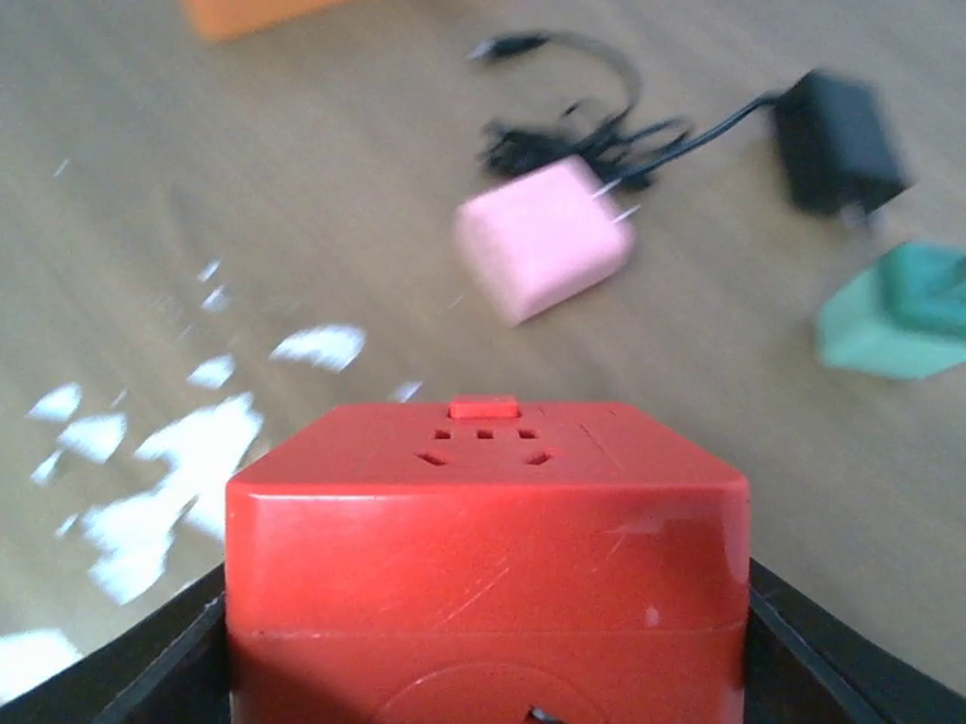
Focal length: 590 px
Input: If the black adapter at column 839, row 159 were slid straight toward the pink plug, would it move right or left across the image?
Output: Left.
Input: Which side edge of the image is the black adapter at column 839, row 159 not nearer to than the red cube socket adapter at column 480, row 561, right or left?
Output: Left.
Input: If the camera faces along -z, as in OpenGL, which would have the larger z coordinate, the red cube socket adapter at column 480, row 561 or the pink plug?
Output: The red cube socket adapter.
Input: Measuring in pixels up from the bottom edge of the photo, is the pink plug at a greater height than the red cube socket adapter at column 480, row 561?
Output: Yes.
